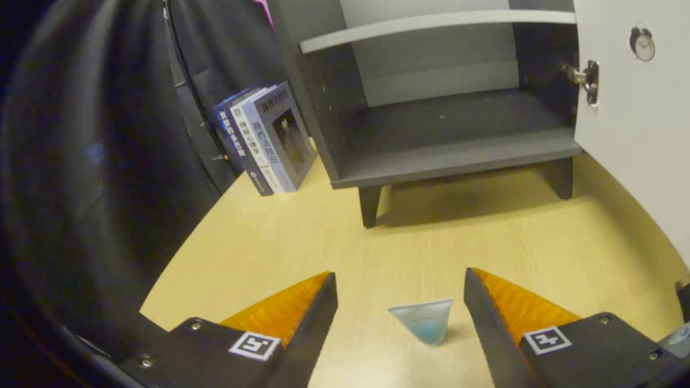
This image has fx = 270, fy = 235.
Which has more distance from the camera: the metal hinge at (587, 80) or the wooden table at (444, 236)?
the wooden table
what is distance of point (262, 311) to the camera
about 10.7 cm
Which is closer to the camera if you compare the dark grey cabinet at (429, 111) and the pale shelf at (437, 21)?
the pale shelf
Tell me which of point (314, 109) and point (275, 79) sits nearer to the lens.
point (314, 109)
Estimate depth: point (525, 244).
about 30.7 cm
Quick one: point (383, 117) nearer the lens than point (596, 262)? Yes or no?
no
